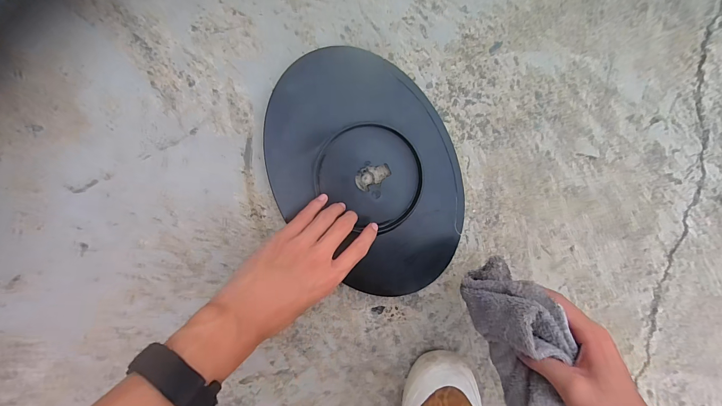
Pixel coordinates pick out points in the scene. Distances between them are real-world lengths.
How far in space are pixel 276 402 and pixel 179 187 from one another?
29.9cm

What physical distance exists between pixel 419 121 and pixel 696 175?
0.417 m

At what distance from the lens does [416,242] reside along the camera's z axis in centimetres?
40.6

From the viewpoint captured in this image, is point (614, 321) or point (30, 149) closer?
point (30, 149)

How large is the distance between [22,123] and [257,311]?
0.335 meters

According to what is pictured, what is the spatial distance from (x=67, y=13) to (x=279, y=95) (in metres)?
0.238

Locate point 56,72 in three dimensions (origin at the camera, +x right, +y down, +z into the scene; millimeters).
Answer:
(-328, -140, 345)

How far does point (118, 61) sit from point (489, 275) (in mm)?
467

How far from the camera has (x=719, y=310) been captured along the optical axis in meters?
0.482

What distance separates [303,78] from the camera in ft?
1.175

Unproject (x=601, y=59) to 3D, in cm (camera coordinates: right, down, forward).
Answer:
(31.9, -19.0, 42.6)

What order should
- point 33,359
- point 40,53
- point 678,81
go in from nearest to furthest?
1. point 40,53
2. point 33,359
3. point 678,81

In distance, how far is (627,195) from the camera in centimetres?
44.9

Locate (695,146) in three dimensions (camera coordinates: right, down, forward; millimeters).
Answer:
(470, -79, 451)

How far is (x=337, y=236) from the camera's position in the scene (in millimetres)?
332

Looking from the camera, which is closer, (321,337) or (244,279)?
(244,279)

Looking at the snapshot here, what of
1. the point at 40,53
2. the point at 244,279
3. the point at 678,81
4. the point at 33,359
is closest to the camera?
the point at 244,279

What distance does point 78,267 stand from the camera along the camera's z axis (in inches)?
14.54

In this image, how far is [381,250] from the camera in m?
0.403

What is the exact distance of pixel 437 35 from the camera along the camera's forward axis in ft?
1.291

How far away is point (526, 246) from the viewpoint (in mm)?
440

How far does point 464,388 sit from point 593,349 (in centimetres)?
18.0
